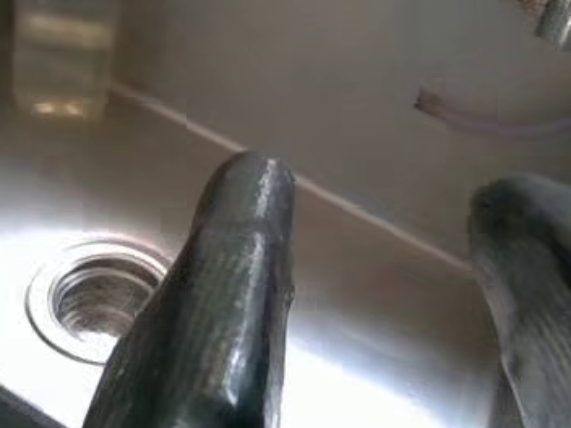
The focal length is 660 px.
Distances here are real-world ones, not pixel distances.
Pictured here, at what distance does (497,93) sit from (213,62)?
0.754 feet

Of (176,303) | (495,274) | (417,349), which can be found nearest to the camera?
(176,303)

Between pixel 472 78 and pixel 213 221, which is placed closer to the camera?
pixel 213 221

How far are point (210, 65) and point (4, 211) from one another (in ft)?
0.655

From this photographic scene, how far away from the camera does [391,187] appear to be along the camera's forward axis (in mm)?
534

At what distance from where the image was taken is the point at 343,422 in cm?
42.0

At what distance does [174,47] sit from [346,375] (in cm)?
30.1

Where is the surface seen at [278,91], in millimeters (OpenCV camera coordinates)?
(-6, -101, 530)

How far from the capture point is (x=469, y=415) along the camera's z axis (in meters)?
0.446

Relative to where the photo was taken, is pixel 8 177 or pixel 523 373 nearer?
pixel 523 373

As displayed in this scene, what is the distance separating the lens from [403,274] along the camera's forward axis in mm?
531

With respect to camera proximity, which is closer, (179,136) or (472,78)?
(472,78)

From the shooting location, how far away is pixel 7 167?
0.496 metres

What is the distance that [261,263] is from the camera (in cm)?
6.8

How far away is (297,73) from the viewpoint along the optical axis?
514 millimetres

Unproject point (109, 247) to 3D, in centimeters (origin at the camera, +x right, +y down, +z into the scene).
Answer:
(-12.7, 2.3, 47.1)

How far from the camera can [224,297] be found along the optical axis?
62 mm

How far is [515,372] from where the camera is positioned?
3.21 inches

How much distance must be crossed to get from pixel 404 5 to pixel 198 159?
0.217 meters

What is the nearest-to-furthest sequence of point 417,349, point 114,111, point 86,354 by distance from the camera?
1. point 86,354
2. point 417,349
3. point 114,111

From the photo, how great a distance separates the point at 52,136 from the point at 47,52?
6.8 centimetres

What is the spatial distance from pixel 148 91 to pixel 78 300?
0.722 feet

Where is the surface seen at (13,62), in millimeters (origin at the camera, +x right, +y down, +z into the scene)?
(-225, -126, 531)
